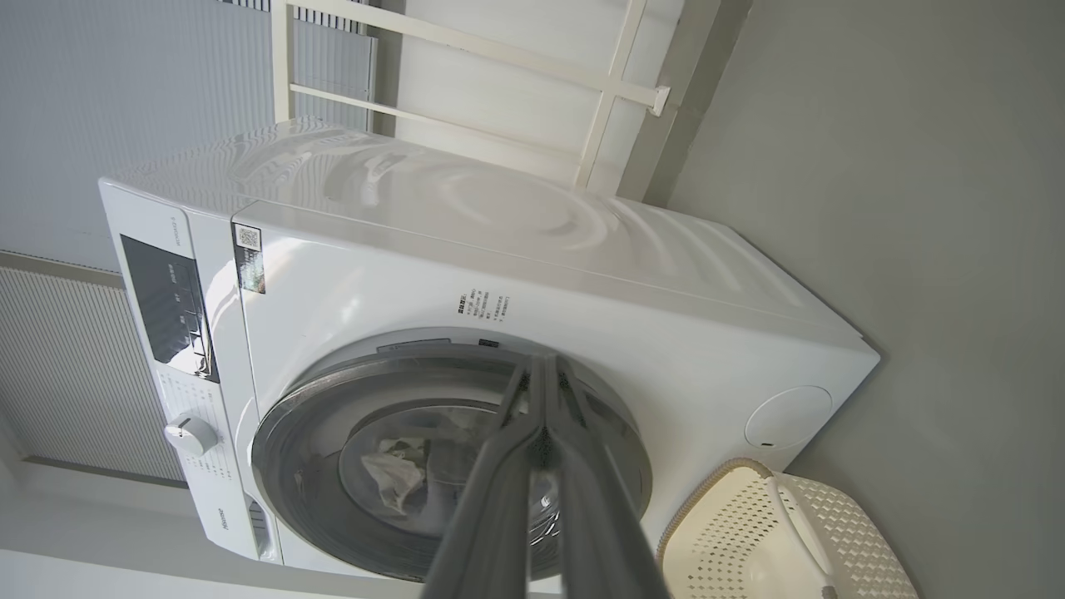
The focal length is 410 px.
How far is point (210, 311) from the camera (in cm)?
38.1
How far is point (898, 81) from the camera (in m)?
0.492
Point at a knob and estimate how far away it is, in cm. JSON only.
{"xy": [190, 434], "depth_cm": 45.2}
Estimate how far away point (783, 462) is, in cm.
50.7
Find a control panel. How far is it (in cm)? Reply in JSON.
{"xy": [165, 300], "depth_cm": 37.9}
